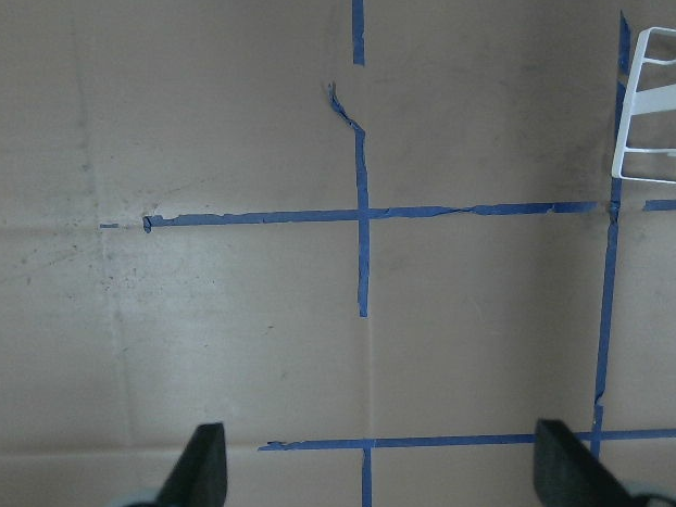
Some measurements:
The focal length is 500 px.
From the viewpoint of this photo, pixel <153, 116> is 18.0 inches away.
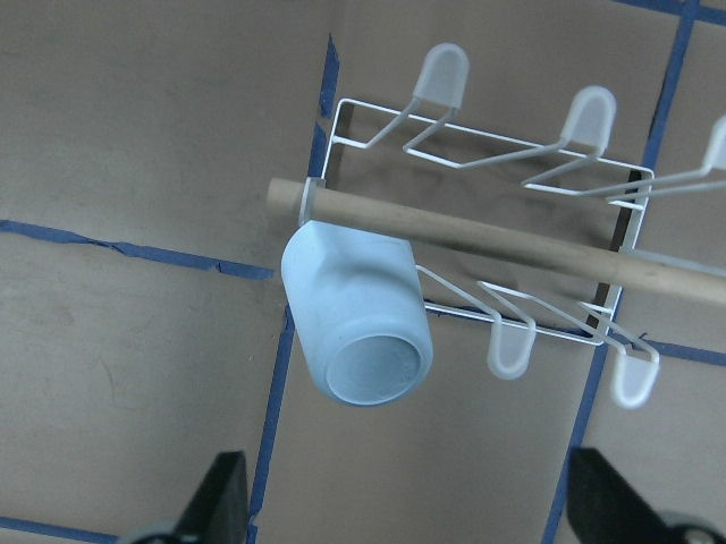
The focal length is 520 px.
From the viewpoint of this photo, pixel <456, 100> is 8.7 inches away.
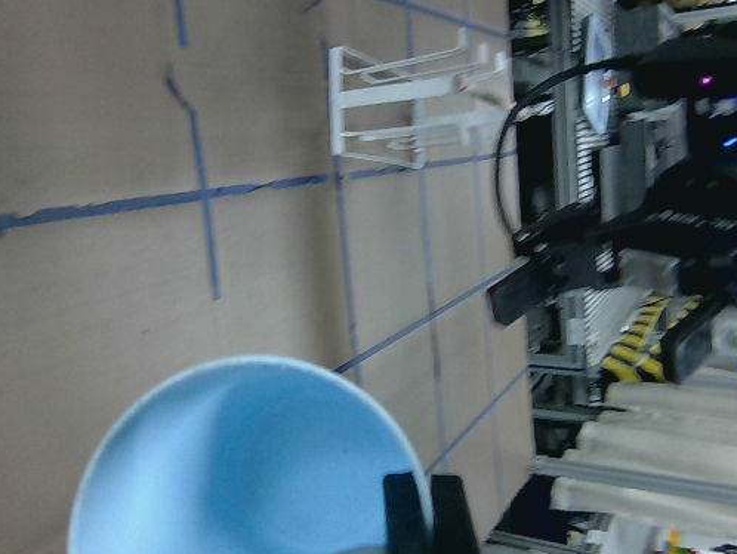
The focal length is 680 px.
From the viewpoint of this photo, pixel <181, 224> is 23.9 inches away.
